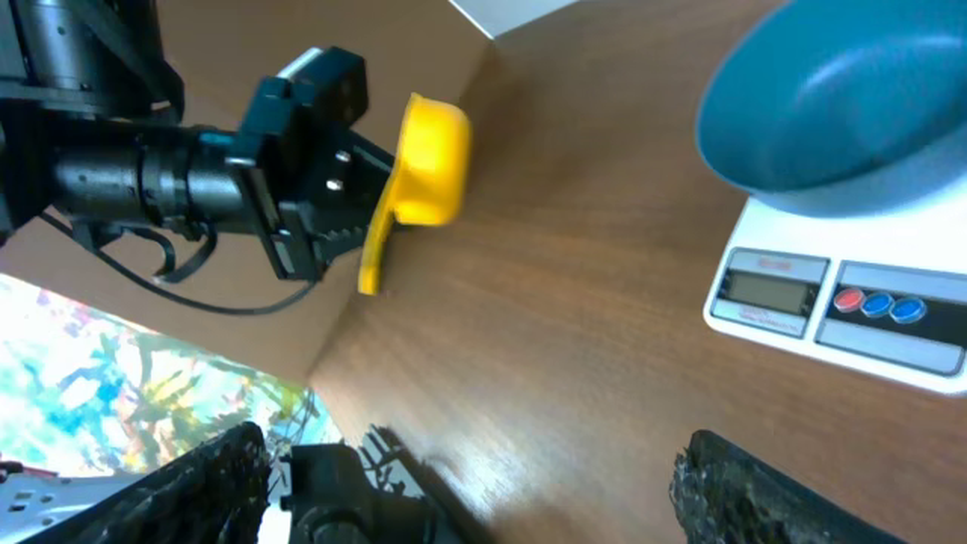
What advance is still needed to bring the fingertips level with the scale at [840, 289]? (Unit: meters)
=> 0.201 meters
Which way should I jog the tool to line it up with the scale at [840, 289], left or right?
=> right
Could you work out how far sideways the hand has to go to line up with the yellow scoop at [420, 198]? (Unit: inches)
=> left: 1.1 inches
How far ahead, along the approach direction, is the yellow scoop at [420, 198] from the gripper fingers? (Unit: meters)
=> 0.153 meters
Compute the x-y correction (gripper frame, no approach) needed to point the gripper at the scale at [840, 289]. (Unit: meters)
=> right: 0.224 meters / down: 0.065 meters
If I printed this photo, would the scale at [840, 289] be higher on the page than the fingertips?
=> yes
